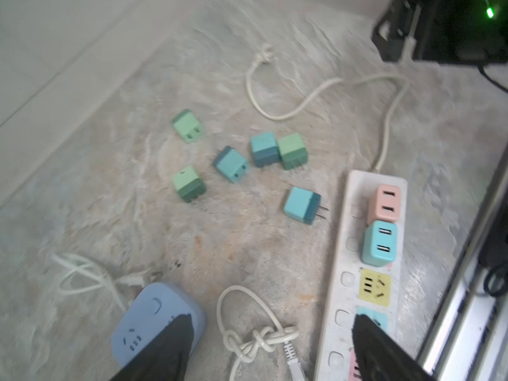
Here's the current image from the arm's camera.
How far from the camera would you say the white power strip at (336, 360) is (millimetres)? That's 237 mm.
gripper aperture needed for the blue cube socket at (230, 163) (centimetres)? Just about 5.2 cm.
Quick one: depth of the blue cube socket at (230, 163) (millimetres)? The camera is 349 mm from the blue cube socket at (230, 163).
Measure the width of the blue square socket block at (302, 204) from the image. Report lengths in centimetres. 4.6 cm, roughly.
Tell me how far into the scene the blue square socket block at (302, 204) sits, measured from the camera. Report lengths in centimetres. It's 30.8 cm away.
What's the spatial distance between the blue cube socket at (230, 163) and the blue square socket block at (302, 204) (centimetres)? Close to 13.5 cm.
